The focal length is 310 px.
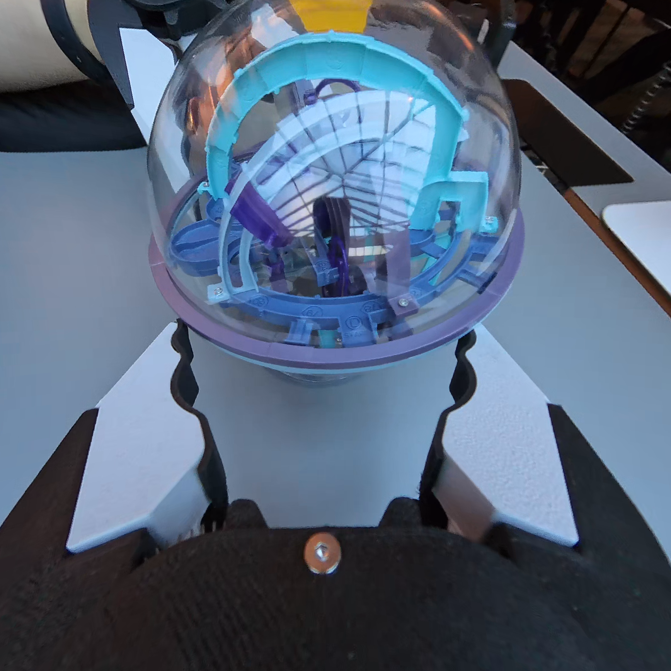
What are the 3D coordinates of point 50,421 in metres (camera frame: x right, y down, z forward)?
(-0.165, 0.050, 0.175)

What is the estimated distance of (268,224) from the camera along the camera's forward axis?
99mm

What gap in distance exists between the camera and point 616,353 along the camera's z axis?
0.25m

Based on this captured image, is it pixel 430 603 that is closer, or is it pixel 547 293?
pixel 430 603

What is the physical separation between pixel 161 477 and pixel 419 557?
5.2cm

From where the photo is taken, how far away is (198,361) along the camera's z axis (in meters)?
0.20

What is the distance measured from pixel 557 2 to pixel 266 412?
2.76 m

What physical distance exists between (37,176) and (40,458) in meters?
0.26

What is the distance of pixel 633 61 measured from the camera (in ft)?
5.09

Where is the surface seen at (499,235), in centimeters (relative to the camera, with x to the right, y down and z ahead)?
(6.0, -3.7, 11.8)

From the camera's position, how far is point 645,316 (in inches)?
10.66

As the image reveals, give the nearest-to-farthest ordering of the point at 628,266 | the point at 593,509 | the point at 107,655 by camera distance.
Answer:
the point at 107,655
the point at 593,509
the point at 628,266

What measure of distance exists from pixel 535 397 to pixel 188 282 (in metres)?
0.12

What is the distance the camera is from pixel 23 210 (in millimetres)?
250

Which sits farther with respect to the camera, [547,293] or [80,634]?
[547,293]

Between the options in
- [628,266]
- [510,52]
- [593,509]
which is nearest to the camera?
[593,509]

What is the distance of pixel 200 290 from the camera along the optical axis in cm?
11.1

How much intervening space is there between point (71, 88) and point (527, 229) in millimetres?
479

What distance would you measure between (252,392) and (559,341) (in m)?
0.23

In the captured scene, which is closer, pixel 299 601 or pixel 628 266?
pixel 299 601

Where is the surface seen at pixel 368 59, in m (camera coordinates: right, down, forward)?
(0.009, -0.080, 0.091)

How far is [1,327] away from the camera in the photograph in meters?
0.20

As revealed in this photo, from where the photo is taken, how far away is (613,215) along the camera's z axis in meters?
0.33
